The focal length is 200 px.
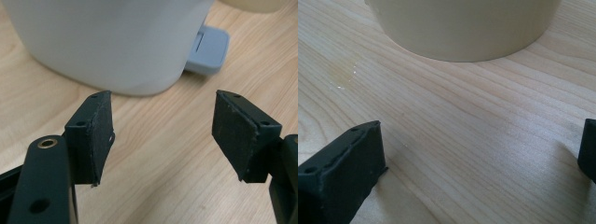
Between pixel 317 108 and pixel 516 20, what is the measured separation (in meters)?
0.116

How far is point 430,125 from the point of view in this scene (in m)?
0.107

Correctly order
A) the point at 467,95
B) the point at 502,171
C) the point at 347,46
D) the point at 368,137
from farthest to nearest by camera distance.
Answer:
the point at 347,46 > the point at 467,95 > the point at 502,171 > the point at 368,137

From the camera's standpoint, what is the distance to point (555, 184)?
89mm

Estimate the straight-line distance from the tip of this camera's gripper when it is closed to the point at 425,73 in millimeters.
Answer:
44

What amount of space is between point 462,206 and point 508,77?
0.242ft

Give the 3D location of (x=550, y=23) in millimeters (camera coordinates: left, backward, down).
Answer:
(-69, -131, -59)

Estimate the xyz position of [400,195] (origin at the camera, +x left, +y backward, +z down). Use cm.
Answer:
(2.0, -9.2, 3.7)

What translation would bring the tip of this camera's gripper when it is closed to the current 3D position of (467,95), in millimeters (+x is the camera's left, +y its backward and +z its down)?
(7, -2, -16)

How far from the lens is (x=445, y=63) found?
125 millimetres

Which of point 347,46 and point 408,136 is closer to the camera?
point 408,136

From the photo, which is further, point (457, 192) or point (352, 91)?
point (352, 91)

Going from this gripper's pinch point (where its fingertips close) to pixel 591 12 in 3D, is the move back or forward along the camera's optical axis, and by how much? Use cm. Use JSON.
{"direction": "forward", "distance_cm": 2.6}

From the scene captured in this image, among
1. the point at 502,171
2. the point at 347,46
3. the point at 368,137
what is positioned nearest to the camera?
the point at 368,137

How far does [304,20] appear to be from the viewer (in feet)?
0.493

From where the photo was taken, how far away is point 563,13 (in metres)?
0.138

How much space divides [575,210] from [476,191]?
0.143 ft

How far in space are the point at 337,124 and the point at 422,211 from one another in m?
0.063

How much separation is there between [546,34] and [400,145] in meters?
0.115

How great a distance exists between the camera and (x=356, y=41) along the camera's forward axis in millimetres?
138

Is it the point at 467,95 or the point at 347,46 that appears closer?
the point at 467,95

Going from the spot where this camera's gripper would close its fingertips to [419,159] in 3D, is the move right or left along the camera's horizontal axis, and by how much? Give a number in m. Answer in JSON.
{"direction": "left", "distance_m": 0.031}

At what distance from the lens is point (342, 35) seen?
14.1 centimetres

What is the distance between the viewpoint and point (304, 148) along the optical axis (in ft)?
0.349

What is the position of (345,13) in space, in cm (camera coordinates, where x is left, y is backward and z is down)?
(7.3, -15.2, -7.1)

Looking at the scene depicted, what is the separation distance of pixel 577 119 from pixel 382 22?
12.4cm

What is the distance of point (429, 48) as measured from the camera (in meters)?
0.119
